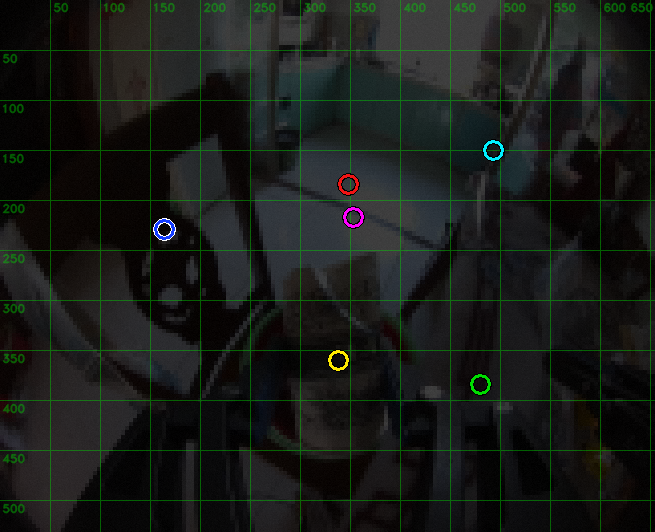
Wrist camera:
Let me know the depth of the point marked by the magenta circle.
~1543 millimetres
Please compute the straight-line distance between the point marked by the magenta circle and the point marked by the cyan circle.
~1643 millimetres
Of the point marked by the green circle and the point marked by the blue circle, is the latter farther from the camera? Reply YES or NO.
YES
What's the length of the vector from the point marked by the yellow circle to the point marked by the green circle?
~252 millimetres
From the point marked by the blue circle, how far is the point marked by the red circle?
~1620 millimetres
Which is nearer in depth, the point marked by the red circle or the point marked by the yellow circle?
The point marked by the yellow circle
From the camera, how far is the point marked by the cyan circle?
~1795 millimetres
